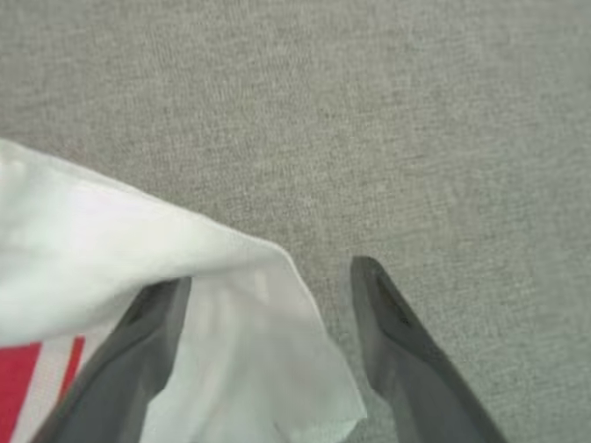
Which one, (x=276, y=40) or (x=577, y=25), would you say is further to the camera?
(x=577, y=25)

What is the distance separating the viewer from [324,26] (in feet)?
0.56

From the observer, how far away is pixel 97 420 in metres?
0.06

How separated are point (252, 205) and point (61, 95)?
0.256 ft

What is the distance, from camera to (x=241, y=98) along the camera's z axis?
156mm

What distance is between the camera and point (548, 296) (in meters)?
0.17

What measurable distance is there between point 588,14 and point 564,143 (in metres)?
0.06

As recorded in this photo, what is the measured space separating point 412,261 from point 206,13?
0.12 metres

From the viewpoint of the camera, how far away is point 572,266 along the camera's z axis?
0.555 feet

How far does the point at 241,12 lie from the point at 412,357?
0.14 m

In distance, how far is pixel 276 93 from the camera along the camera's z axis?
0.16 m

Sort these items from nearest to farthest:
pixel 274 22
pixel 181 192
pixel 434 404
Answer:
pixel 434 404, pixel 181 192, pixel 274 22

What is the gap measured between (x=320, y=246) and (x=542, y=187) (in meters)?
0.09

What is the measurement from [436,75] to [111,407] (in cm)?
16.1

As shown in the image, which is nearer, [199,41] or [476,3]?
[199,41]

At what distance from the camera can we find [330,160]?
15.8cm

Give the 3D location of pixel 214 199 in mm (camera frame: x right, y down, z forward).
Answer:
(-28, -7, 146)

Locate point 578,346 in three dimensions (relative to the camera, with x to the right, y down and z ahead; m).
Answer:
(0.103, 0.046, 0.165)

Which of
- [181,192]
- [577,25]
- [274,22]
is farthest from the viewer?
[577,25]

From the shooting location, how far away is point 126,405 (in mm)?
70

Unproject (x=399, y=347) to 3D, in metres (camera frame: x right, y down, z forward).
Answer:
(0.019, 0.024, 0.083)

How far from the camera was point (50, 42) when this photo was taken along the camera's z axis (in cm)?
14.8

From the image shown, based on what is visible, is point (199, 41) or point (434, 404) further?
point (199, 41)
